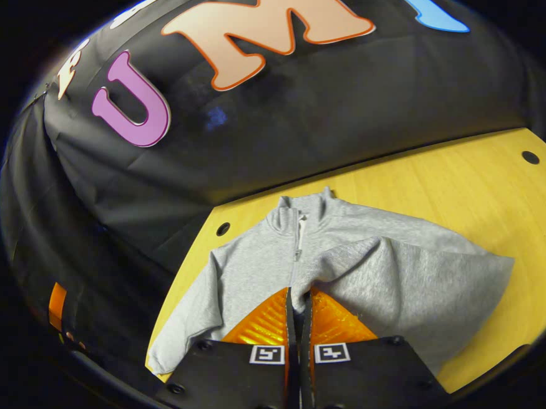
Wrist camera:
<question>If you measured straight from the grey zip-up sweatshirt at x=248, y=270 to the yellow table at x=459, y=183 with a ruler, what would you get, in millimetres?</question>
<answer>approx 477 mm</answer>
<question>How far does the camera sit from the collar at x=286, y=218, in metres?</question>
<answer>It's roughly 0.436 m from the lens.</answer>
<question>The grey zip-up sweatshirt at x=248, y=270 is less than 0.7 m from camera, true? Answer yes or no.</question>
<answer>yes</answer>
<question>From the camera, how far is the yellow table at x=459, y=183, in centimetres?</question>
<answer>25.8 cm or so.</answer>
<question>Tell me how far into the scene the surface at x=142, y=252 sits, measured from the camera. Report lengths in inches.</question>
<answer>That's 28.7 in.</answer>
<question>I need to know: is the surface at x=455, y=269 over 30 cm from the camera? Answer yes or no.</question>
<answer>no</answer>
